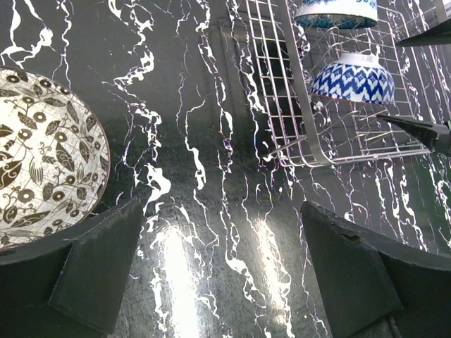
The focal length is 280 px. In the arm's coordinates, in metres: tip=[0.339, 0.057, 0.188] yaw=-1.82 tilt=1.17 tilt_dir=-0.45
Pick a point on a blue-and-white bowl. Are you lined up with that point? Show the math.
Blue-and-white bowl: at (347, 14)
Spot straight below the gripper: (153, 224)
Error right in the picture ≈ 0.200 m
Error up in the picture ≈ 0.270 m
Picture right, in the arm's axes = (cos(yaw), sin(yaw)) = (cos(-1.82), sin(-1.82)) = (-0.247, -0.969)
Picture up, in the arm's axes = (-sin(yaw), cos(yaw)) = (0.969, -0.247)
Move = error right * picture right + error up * picture up = 0.200 * (-0.247, -0.969) + 0.270 * (0.969, -0.247) = (0.212, -0.260) m
Goal = tip + move = (0.339, 0.057) + (0.212, -0.260) = (0.551, -0.203) m
Length of the move = sqrt(0.212^2 + (-0.260)^2) = 0.335 m
Lined up (within 0.02 m)? 0.335 >= 0.02, so no
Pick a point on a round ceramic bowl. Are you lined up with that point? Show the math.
Round ceramic bowl: at (356, 77)
Spot straight below the gripper: (153, 224)
Error right in the picture ≈ 0.214 m
Error up in the picture ≈ 0.185 m
Picture right, in the arm's axes = (cos(yaw), sin(yaw)) = (cos(-1.82), sin(-1.82)) = (-0.247, -0.969)
Picture up, in the arm's axes = (-sin(yaw), cos(yaw)) = (0.969, -0.247)
Move = error right * picture right + error up * picture up = 0.214 * (-0.247, -0.969) + 0.185 * (0.969, -0.247) = (0.126, -0.253) m
Goal = tip + move = (0.339, 0.057) + (0.126, -0.253) = (0.465, -0.196) m
Length of the move = sqrt(0.126^2 + (-0.253)^2) = 0.283 m
Lined up (within 0.02 m)? 0.283 >= 0.02, so no
